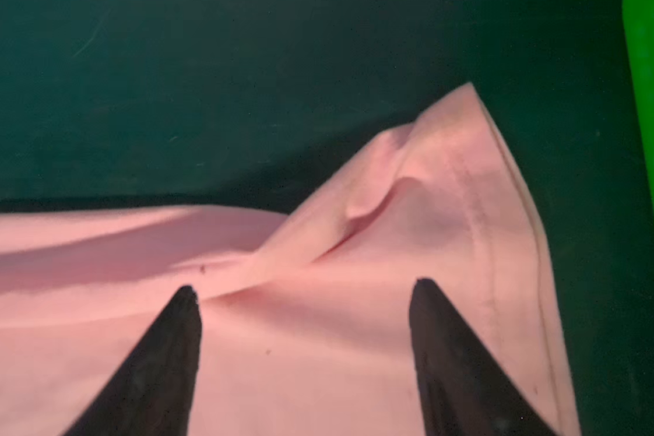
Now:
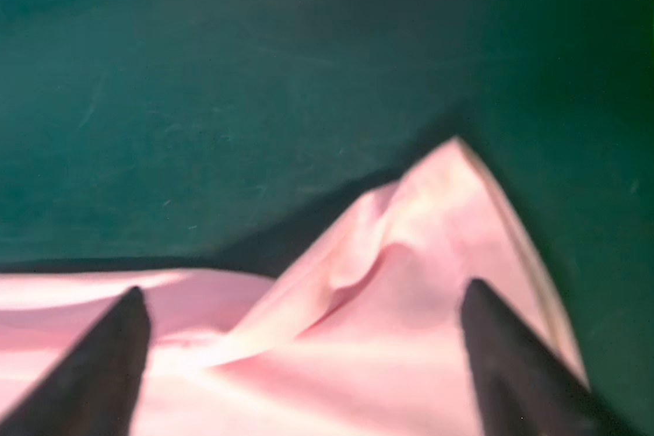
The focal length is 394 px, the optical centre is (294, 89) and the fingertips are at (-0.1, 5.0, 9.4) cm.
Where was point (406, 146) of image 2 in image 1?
[419, 91]
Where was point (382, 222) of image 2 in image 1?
[397, 156]
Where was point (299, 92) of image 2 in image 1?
[323, 39]
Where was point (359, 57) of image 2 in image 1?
[383, 11]
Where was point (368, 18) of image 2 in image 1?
out of view
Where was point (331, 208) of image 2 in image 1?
[347, 146]
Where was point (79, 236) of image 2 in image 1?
[62, 172]
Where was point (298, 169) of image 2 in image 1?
[315, 109]
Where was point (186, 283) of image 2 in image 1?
[189, 219]
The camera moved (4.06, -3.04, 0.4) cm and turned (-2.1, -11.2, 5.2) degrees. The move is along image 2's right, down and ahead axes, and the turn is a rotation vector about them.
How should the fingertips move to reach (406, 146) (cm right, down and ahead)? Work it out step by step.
In image 1: (419, 91)
Lens distortion: small
Corrected for the turn = (419, 91) rotated by (2.1, 11.2, -5.2) degrees = (510, 60)
Disparity in x = 510 − 406 = 104 px
Pixels from centre = 510 − 294 = 216 px
Depth = (focal length × move right − pixels from centre × move ahead) ÷ disparity = (394 × 4.06 − 216 × 0.4) ÷ 104 = (1599.64 − 86.4) ÷ 104 = 1513.24 ÷ 104 = 14.6 cm
Right of the camera = (x − centre x) × depth ÷ focal length = (406 − 294) × 14.6 ÷ 394 = 4.2 cm
Down from the camera = (y − centre y) × depth ÷ focal length = (146 − 89) × 14.6 ÷ 394 = 2.1 cm
Offset = (right, down, depth) − fingertips = (4.2, 2.1, 14.6) − (-0.1, 5.0, 9.4) = (4.3, -2.9, 5.2) cm
Is that point where the fingertips would close? no
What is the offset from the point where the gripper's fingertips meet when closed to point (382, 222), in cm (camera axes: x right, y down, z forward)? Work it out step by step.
In image 1: (397, 156)
Lens distortion: small
Corrected for the turn = (397, 156) rotated by (2.1, 11.2, -5.2) degrees = (490, 132)
Disparity in x = 490 − 382 = 108 px
Pixels from centre = 490 − 294 = 196 px
Depth = (focal length × move right − pixels from centre × move ahead) ÷ disparity = (394 × 4.06 − 196 × 0.4) ÷ 108 = (1599.64 − 78.4) ÷ 108 = 1521.24 ÷ 108 = 14.1 cm
Right of the camera ≈ 3.1 cm
Down from the camera ≈ 4.5 cm
Offset = (right, down, depth) − fingertips = (3.1, 4.5, 14.1) − (-0.1, 5.0, 9.4) = (3.2, -0.5, 4.7) cm
Is that point where the fingertips would close? no
